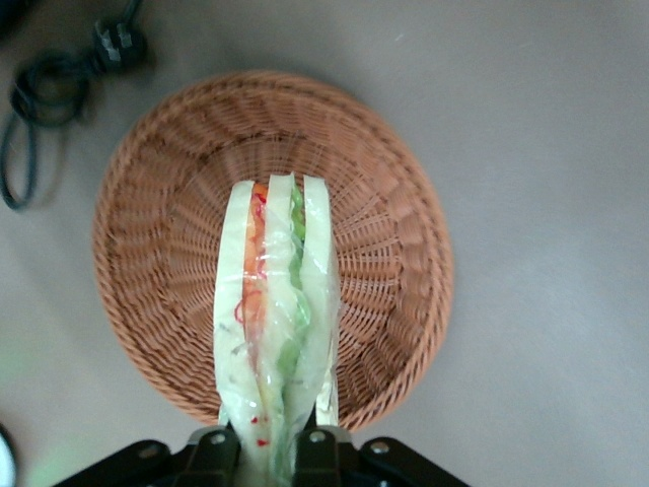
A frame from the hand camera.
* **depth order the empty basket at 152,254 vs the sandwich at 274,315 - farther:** The empty basket.
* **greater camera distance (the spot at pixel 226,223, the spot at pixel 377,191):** The spot at pixel 377,191.
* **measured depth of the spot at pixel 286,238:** 13 cm.
